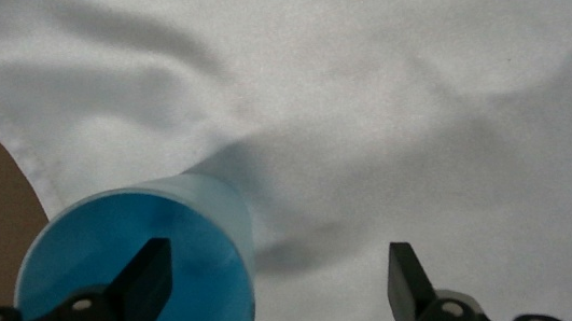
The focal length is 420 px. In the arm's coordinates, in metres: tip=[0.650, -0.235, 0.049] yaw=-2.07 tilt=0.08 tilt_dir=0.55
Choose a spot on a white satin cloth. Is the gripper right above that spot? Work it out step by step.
White satin cloth: pixel (410, 38)
Where the gripper would land: (292, 223)
Offset right in the picture ≈ 0.060 m
Offset up in the picture ≈ 0.092 m
Picture right, in the arm's axes = (cos(yaw), sin(yaw)) = (cos(-2.07), sin(-2.07)) = (-0.479, -0.878)
Picture up, in the arm's axes = (-sin(yaw), cos(yaw)) = (0.878, -0.479)
Move = offset right × picture right + offset up × picture up = 0.060 × (-0.479, -0.878) + 0.092 × (0.878, -0.479) = (0.052, -0.097) m
Goal = tip + move = (0.650, -0.235) + (0.052, -0.097) = (0.702, -0.332) m
Distance to move = √(0.052² + (-0.097)²) = 0.110 m
Lined up (within 0.02 m)? 0.110 ≥ 0.02, so no
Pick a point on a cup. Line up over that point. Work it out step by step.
Cup: pixel (200, 237)
Where the gripper would land: (292, 223)
Offset right in the picture ≈ -0.048 m
Offset up in the picture ≈ -0.007 m
Picture right, in the arm's axes = (cos(yaw), sin(yaw)) = (cos(-2.07), sin(-2.07)) = (-0.479, -0.878)
Picture up, in the arm's axes = (-sin(yaw), cos(yaw)) = (0.878, -0.479)
Move = offset right × picture right + offset up × picture up = -0.048 × (-0.479, -0.878) + (-0.007) × (0.878, -0.479) = (0.017, 0.045) m
Goal = tip + move = (0.650, -0.235) + (0.017, 0.045) = (0.667, -0.190) m
Distance to move = √(0.017² + 0.045²) = 0.048 m
Lined up already (within 0.02 m)? 0.048 ≥ 0.02, so no
